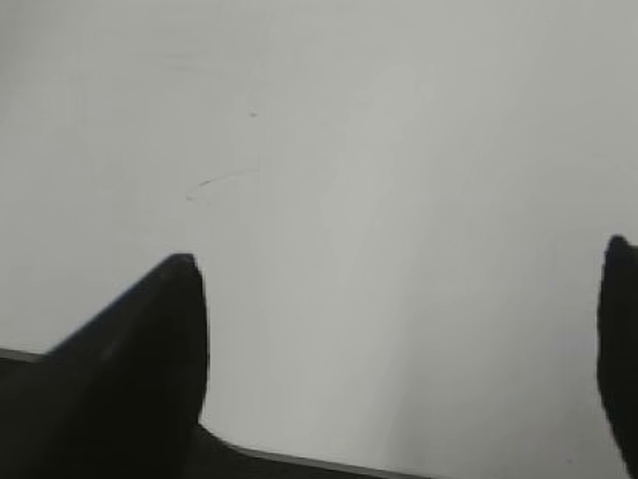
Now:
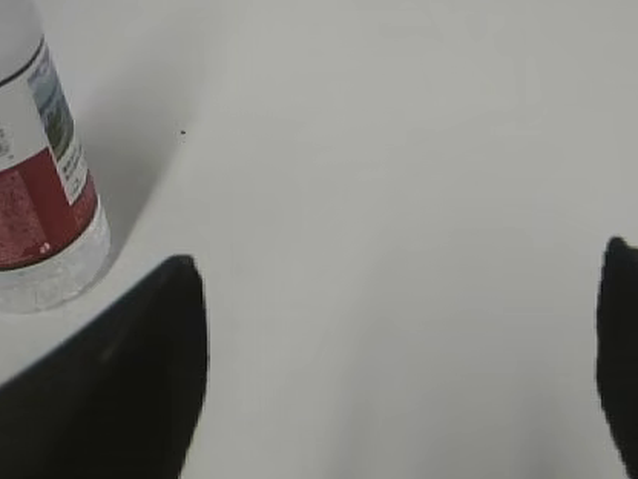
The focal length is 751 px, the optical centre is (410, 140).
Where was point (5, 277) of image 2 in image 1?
out of view
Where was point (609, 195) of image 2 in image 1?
out of view
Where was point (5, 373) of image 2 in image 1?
[201, 19]
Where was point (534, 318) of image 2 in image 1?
out of view
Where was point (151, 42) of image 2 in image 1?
out of view
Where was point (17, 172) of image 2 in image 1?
out of view
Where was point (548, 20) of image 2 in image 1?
out of view
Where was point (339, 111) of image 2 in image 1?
out of view
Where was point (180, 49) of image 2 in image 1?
out of view
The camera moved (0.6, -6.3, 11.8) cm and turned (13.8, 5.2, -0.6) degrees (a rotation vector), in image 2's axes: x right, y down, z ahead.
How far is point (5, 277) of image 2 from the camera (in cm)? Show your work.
Same point in image 1: out of view, so can't triangulate
Estimated depth ≈ 31.0 cm
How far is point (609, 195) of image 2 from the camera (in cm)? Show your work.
Same point in image 1: out of view, so can't triangulate
Estimated depth ≈ 40.6 cm
